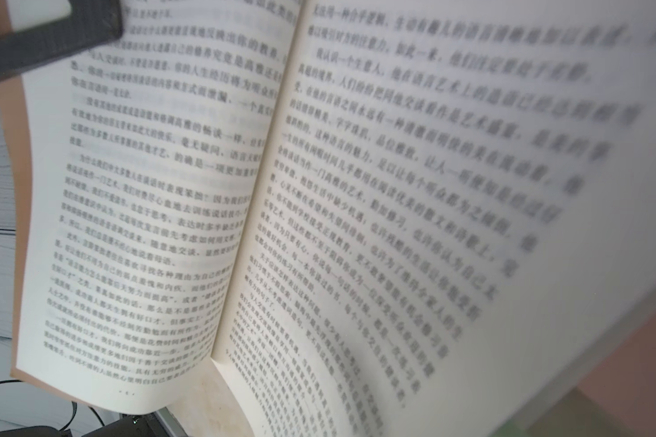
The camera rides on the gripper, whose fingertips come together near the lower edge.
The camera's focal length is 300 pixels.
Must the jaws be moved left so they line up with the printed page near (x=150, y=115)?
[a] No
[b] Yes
[b]
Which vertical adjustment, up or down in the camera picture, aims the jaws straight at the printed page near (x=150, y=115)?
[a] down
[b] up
[b]
